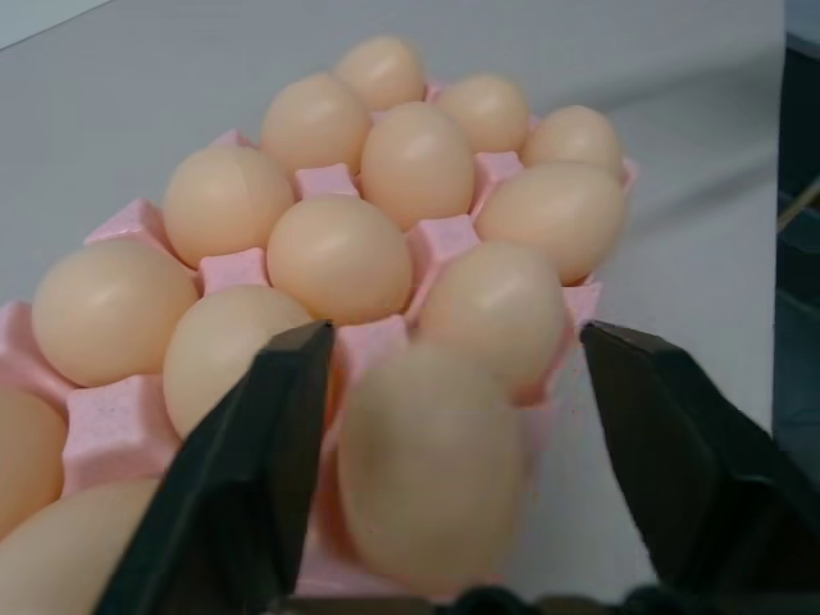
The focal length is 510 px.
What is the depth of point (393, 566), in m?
0.094
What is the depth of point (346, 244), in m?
0.128
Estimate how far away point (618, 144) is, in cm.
18.1
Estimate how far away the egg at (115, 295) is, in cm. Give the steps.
Physical size ≈ 3.5 cm
Endpoints: (73, 380), (141, 245)
Apparent size = √((141 − 73)² + (380 − 245)²) = 151 px
Depth = focal length × physical size ÷ apparent size = 510 × 3.5 ÷ 151 = 11.8 cm
